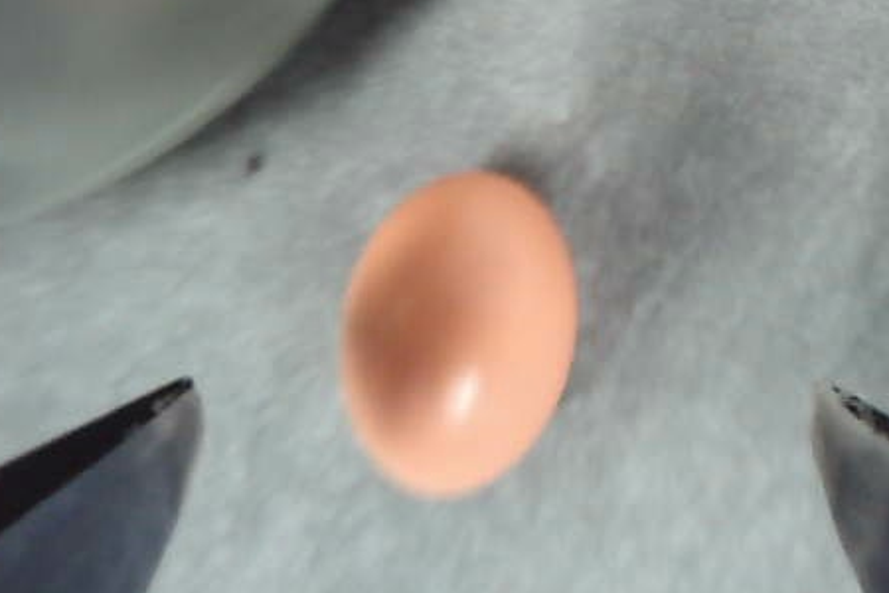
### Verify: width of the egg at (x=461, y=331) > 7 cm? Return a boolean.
false

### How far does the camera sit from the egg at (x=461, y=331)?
~0.155 m

